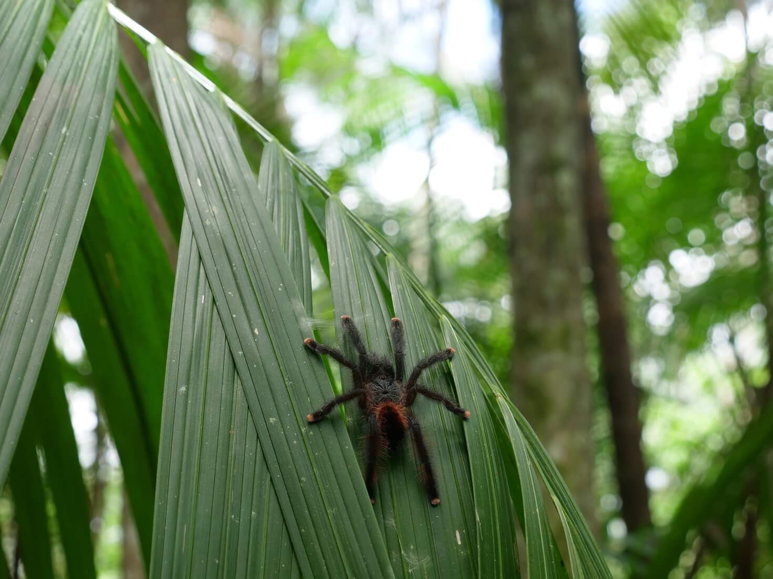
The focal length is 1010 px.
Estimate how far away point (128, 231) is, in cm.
60.6
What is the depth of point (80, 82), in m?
0.51
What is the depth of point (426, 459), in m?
0.49
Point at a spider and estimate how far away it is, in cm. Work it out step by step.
Pixel: (386, 402)
Endpoints: (347, 316), (430, 503)
Span in pixels = sqrt((430 - 347)^2 + (503 - 316)^2) = 205 px
Physical span: about 10.5 cm
Depth = focal length * physical span / span in pixels = 1010 * 10.5 / 205 = 51.7 cm
